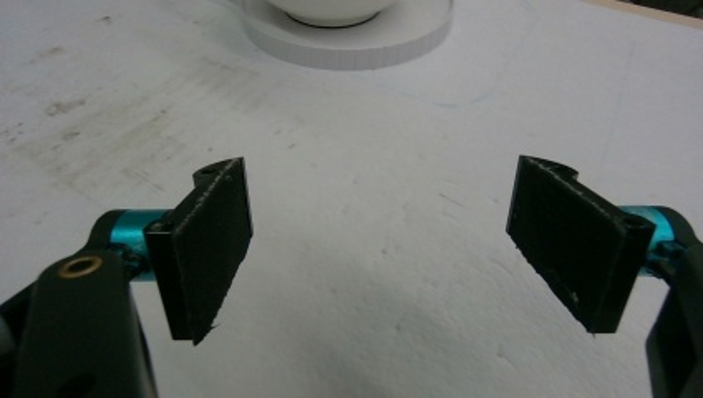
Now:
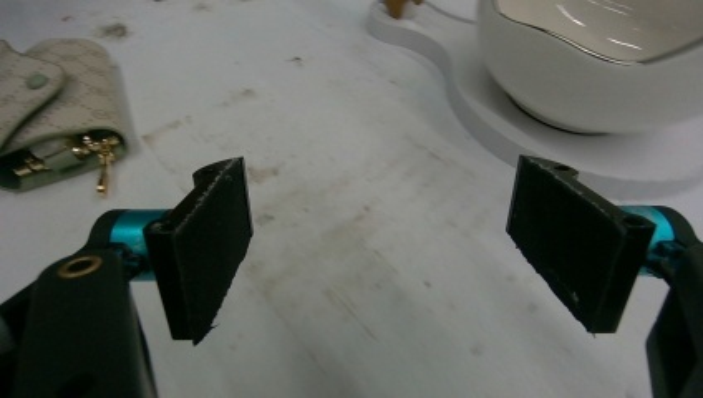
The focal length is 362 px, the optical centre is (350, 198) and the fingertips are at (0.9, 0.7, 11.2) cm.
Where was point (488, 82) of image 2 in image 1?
[269, 7]
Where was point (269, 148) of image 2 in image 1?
[77, 87]
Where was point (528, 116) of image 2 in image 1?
[299, 24]
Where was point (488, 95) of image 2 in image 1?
[270, 16]
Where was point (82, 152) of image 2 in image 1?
out of view
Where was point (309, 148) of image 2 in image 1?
[114, 80]
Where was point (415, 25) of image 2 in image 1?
out of view
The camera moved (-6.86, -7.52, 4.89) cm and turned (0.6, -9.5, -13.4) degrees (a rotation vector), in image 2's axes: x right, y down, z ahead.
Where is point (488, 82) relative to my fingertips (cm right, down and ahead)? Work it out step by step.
Match in image 1: (269, 7)
Lens distortion: small
Corrected for the turn = (269, 7) rotated by (-0.6, 9.5, 13.4) degrees = (375, 8)
Disparity in x = 375 − 488 = -113 px
Pixels from centre = 375 − 350 = 25 px
Depth = (focal length × move right − pixels from centre × move ahead) ÷ disparity = (362 × (-6.86) − 25 × 4.89) ÷ (-113) = (-2483.32 − 122.25) ÷ (-113) = -2605.57 ÷ (-113) = 23.1 cm
Right of the camera = (x − centre x) × depth ÷ focal length = (488 − 350) × 23.1 ÷ 362 = 8.8 cm
Down from the camera = (y − centre y) × depth ÷ focal length = (82 − 198) × 23.1 ÷ 362 = -7.4 cm
Offset = (right, down, depth) − fingertips = (8.8, -7.4, 23.1) − (0.9, 0.7, 11.2) = (7.9, -8.1, 11.9) cm
Would closing now pinch that exact spot? no
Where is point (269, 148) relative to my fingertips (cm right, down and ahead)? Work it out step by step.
Match in image 1: (77, 87)
Lens distortion: small
Corrected for the turn = (77, 87) rotated by (-0.6, 9.5, 13.4) degrees = (190, 54)
Disparity in y = 54 − 148 = -94 px
Pixels from centre = 54 − 198 = -144 px
Depth = (focal length × move down − pixels from centre × move ahead) ÷ disparity = (362 × (-7.52) − (-144) × 4.89) ÷ (-94) = (-2722.24 − (-704.16)) ÷ (-94) = -2018.08 ÷ (-94) = 21.5 cm
Right of the camera = (x − centre x) × depth ÷ focal length = (269 − 350) × 21.5 ÷ 362 = -4.8 cm
Down from the camera = (y − centre y) × depth ÷ focal length = (148 − 198) × 21.5 ÷ 362 = -3.0 cm
Offset = (right, down, depth) − fingertips = (-4.8, -3.0, 21.5) − (0.9, 0.7, 11.2) = (-5.7, -3.7, 10.3) cm
Would closing now pinch that exact spot? no
